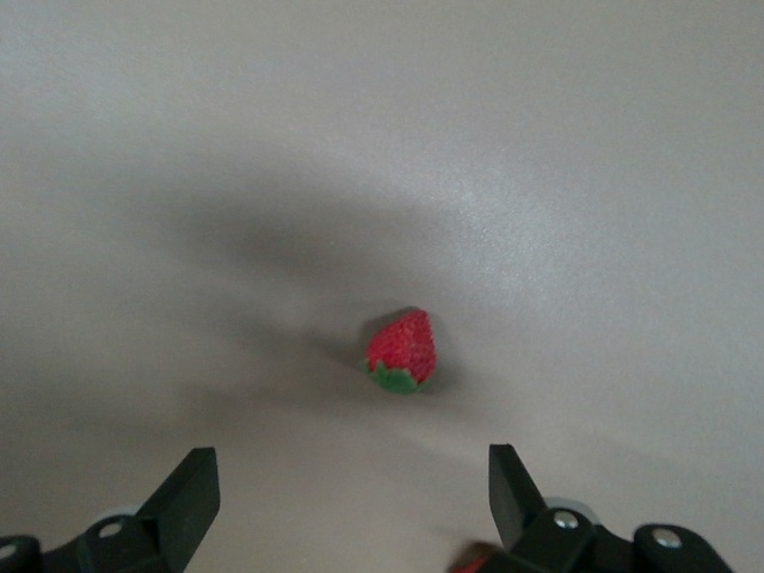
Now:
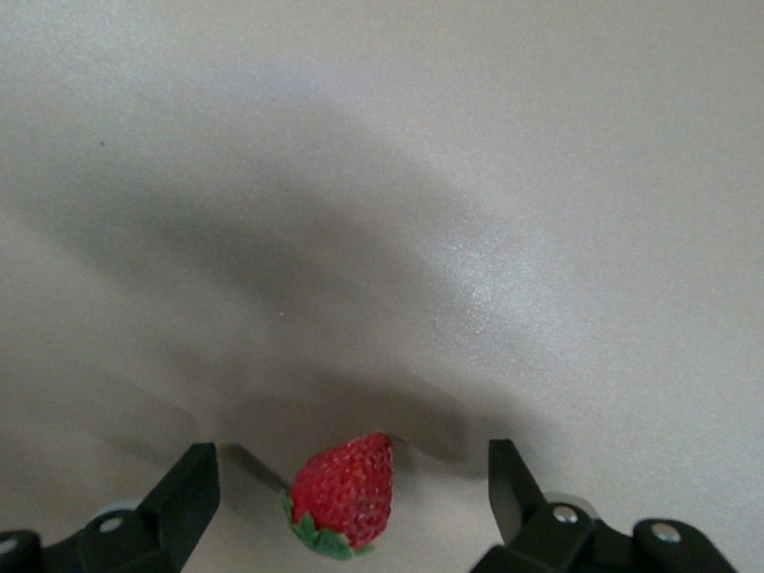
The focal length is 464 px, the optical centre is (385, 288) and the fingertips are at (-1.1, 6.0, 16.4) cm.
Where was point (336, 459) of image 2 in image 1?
[391, 326]
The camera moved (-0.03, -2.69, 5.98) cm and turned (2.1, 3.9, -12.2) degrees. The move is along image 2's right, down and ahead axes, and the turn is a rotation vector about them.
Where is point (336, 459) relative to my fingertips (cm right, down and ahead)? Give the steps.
Match in image 1: (391, 326)
Lens distortion: small
With the camera's turn undone = (391, 326) rotated by (-2.1, -3.9, 12.2) degrees = (350, 340)
Shift in y = 340 − 459 = -119 px
Pixels from centre = 340 − 288 = 52 px
Depth = (focal length × move down − pixels from centre × move ahead) ÷ shift = (464 × (-2.69) − 52 × 5.98) ÷ (-119) = (-1248.16 − 310.96) ÷ (-119) = -1559.12 ÷ (-119) = 13.1 cm
Right of the camera = (x − centre x) × depth ÷ focal length = (336 − 385) × 13.1 ÷ 464 = -1.4 cm
Down from the camera = (y − centre y) × depth ÷ focal length = (459 − 288) × 13.1 ÷ 464 = 4.8 cm
Offset = (right, down, depth) − fingertips = (-1.4, 4.8, 13.1) − (-1.1, 6.0, 16.4) = (-0.3, -1.2, -3.3) cm
Would closing now pinch that exact spot? maybe
